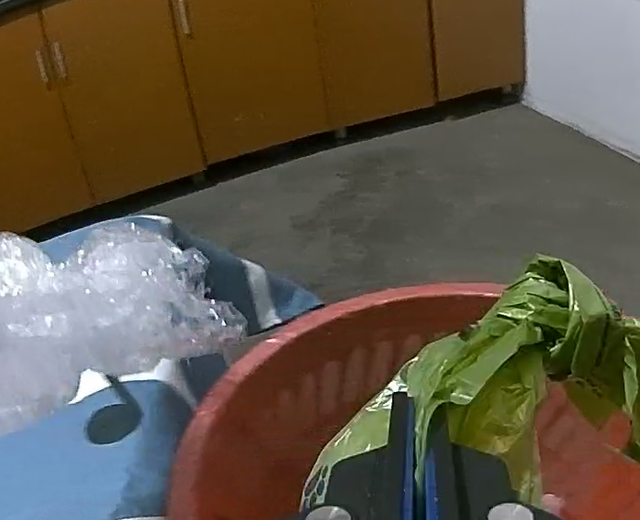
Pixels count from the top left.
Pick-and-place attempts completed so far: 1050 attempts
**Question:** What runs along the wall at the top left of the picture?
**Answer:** Brown wooden cabinets

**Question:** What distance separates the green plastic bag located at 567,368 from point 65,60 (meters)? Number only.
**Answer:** 1.66

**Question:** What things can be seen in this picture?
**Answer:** A red basket, a green plastic bag, clear crinkled plastic, blue patterned fabric, wooden cabinets and gripper jaws are in view.

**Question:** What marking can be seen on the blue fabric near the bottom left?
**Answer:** A dark round spot

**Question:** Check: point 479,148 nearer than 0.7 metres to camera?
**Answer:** no

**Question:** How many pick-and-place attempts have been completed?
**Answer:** 1050 attempts

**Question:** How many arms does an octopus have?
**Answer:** Eight

